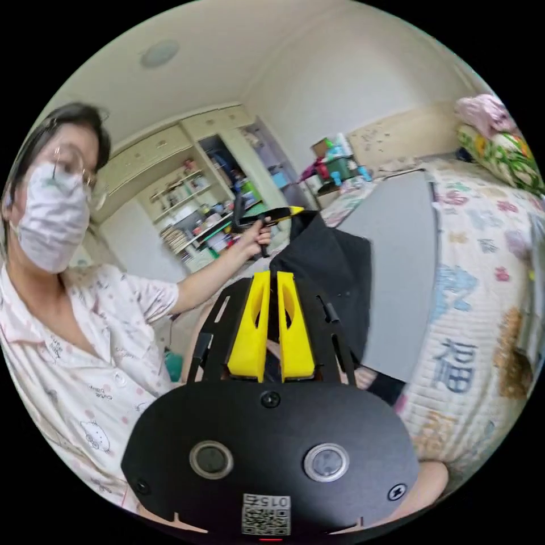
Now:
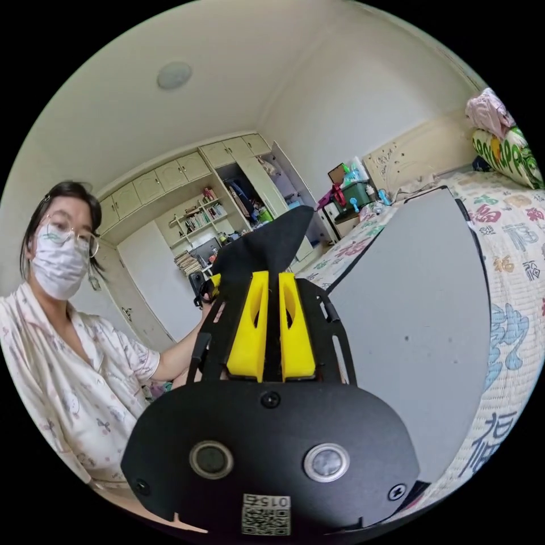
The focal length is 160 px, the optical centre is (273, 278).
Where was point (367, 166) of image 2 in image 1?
[351, 143]
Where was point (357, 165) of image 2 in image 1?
[341, 141]
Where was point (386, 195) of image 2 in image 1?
[367, 171]
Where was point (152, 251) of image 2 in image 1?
[135, 229]
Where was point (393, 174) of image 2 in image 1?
[375, 152]
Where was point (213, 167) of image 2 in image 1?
[195, 140]
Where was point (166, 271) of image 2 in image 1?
[150, 246]
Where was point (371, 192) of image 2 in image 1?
[353, 168]
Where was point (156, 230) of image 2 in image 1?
[138, 206]
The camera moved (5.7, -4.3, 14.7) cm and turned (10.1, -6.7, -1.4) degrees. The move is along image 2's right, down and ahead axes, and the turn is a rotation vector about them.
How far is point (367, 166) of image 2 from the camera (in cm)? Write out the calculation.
Match in image 1: (351, 143)
Lens distortion: too large to triangulate
Depth by eye ~ 220.2 cm
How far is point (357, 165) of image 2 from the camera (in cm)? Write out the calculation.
Match in image 1: (341, 141)
Lens distortion: too large to triangulate
Depth by eye ~ 230.7 cm
